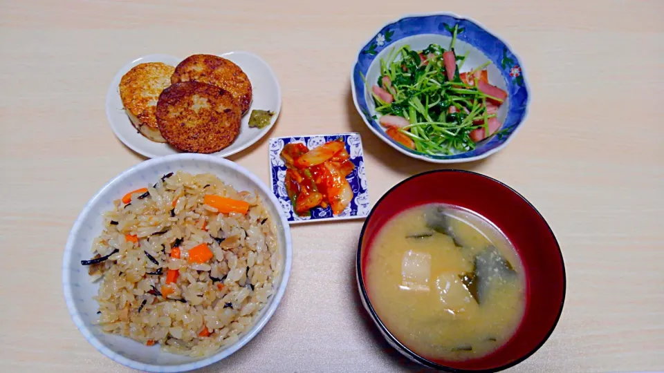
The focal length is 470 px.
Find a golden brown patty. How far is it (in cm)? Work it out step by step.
Location: (198, 117)
Endpoints: (157, 106), (239, 127)
Span in the image = √((239 − 157)² + (127 − 106)²) = 85 px
Real span ≈ 6.4 cm
Depth = focal length × real span ÷ span in the image = 470 × 6.4 ÷ 85 = 35.4 cm
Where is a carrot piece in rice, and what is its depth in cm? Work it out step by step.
Location: (226, 204)
Endpoints: (203, 199), (248, 209)
Span in the image = √((248 − 203)² + (209 − 199)²) = 46 px
Real span ≈ 3.0 cm
Depth = focal length × real span ÷ span in the image = 470 × 3.0 ÷ 46 = 30.7 cm
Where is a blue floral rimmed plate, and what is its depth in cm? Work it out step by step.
Location: (475, 57)
Endpoints: (359, 50), (529, 97)
Span in the image = √((529 − 359)² + (97 − 50)²) = 176 px
Real span ≈ 14.3 cm
Depth = focal length × real span ÷ span in the image = 470 × 14.3 ÷ 176 = 38.2 cm
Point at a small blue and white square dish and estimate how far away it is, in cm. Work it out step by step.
Location: (352, 178)
Endpoints: (270, 163), (368, 192)
Span in the image = √((368 − 270)² + (192 − 163)²) = 102 px
Real span ≈ 7.6 cm
Depth = focal length × real span ÷ span in the image = 470 × 7.6 ÷ 102 = 35.0 cm
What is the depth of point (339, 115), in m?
0.39
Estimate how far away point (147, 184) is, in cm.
31.1
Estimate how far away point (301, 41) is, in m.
0.42
